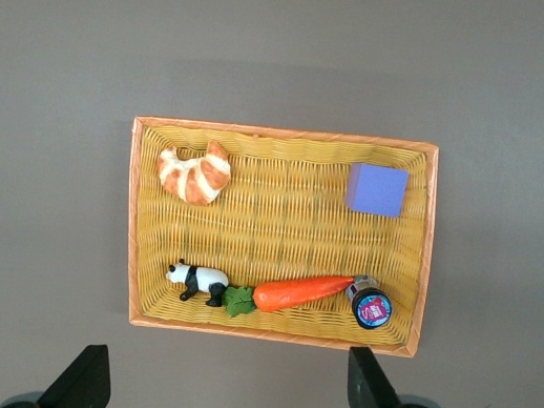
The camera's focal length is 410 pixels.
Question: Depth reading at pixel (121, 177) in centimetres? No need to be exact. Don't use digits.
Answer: sixty centimetres

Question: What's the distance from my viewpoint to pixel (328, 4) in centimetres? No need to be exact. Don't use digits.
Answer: fifty-seven centimetres

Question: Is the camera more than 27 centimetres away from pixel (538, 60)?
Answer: yes

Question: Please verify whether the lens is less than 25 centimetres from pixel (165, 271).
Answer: no

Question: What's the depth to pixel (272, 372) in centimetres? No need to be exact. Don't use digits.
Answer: sixty-two centimetres

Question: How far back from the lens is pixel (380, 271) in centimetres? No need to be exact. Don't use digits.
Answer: fifty-nine centimetres

